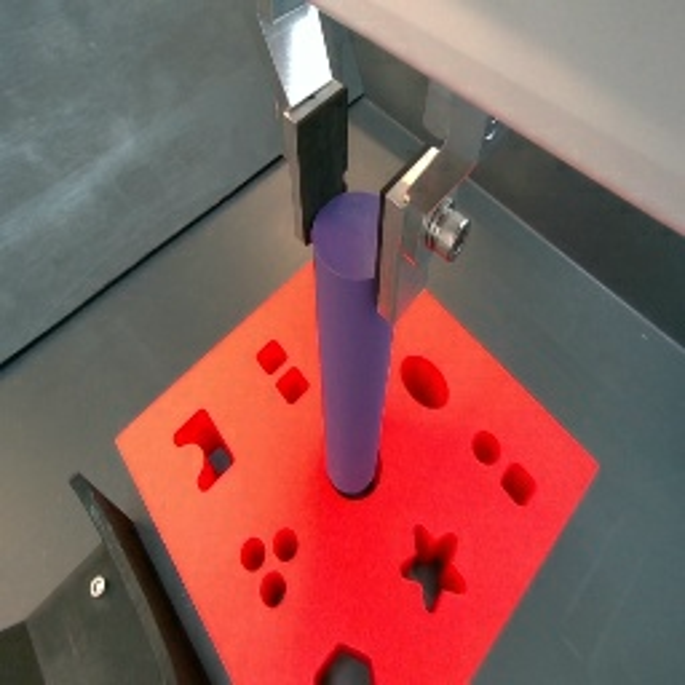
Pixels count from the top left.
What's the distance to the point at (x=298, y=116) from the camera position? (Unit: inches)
5.0 in

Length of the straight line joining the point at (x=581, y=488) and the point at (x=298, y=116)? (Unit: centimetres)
24.2 cm

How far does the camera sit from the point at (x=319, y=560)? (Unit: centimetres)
24.4 cm

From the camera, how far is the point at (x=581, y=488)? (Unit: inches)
10.1 in

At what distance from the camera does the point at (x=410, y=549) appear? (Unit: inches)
9.6 in

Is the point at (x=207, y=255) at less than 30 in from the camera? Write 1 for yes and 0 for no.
1

